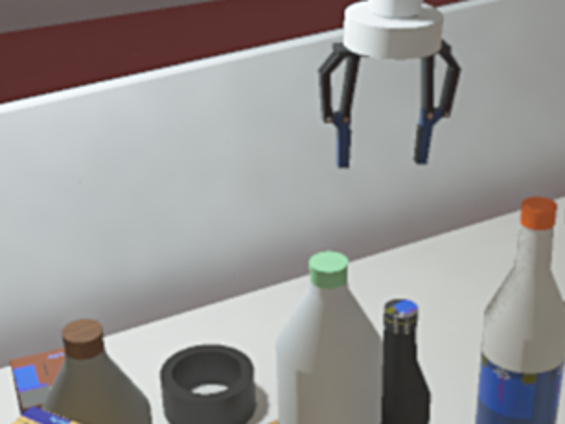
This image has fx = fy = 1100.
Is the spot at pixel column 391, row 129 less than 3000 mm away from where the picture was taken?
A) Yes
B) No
A
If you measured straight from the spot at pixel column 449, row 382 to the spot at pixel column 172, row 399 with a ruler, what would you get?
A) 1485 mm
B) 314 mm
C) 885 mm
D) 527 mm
B
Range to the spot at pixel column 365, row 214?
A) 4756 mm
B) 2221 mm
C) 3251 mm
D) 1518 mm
D
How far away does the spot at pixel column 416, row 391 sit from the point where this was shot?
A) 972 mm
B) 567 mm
A
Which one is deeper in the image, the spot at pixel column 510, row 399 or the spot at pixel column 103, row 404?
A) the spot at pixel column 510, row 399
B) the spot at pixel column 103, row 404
A
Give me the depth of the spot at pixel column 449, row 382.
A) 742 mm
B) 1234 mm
B
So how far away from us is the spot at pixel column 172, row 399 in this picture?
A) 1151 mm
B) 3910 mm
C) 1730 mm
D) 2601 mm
A
